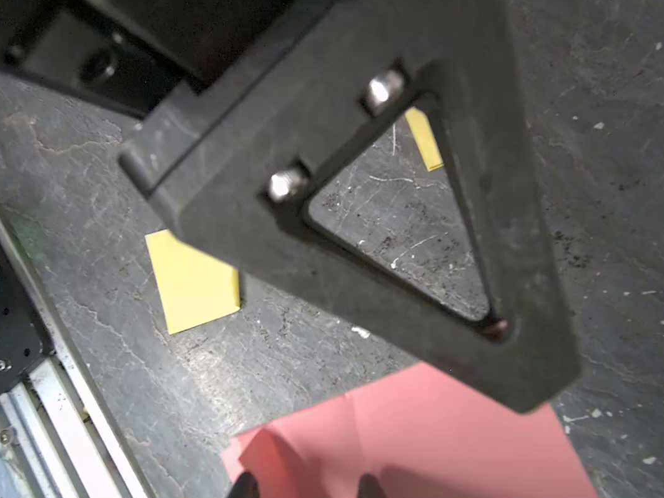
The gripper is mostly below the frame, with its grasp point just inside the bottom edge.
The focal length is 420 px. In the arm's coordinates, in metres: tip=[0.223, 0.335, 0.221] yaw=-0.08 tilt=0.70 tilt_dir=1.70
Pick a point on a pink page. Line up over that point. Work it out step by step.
Pink page: at (480, 472)
Spot straight below the gripper: (314, 490)
Error right in the image ≈ 0.036 m
Error up in the image ≈ 0.006 m
Image right, in the arm's axes = (cos(yaw), sin(yaw)) = (cos(-0.08), sin(-0.08)) = (0.997, -0.080)
Image up, in the arm's axes = (-sin(yaw), cos(yaw)) = (0.080, 0.997)
Move = error right * image right + error up * image up = 0.036 * (0.997, -0.080) + 0.006 * (0.080, 0.997) = (0.036, 0.003) m
Target = tip + move = (0.223, 0.335) + (0.036, 0.003) = (0.259, 0.338) m
Distance to move = sqrt(0.036^2 + 0.003^2) = 0.036 m
Lined up to begin with (within 0.02 m)? 0.036 >= 0.02, so no
